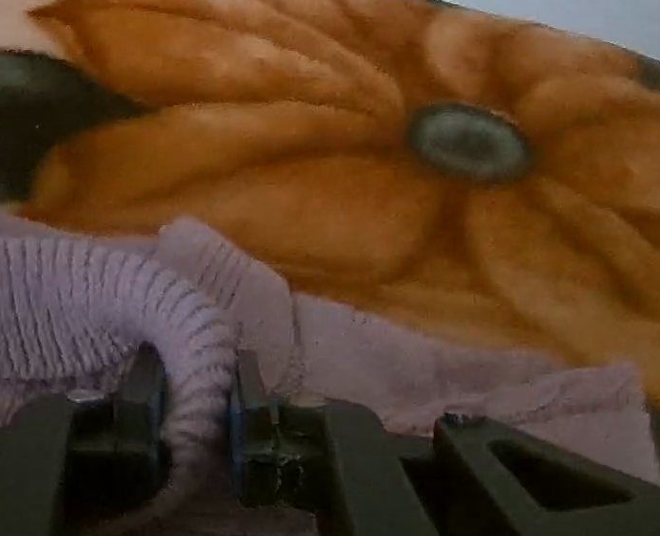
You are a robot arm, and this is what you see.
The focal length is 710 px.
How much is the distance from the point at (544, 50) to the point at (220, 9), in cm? The distance is about 23.4 cm.
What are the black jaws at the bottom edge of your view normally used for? They are normally used for gripping and holding objects.
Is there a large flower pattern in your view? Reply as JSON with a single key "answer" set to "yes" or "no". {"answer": "yes"}
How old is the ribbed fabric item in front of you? I can't tell its age from a photo.
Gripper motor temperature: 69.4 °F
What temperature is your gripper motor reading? 69.4 °F
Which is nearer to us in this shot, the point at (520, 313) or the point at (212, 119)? the point at (520, 313)
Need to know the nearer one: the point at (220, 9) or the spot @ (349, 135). the spot @ (349, 135)
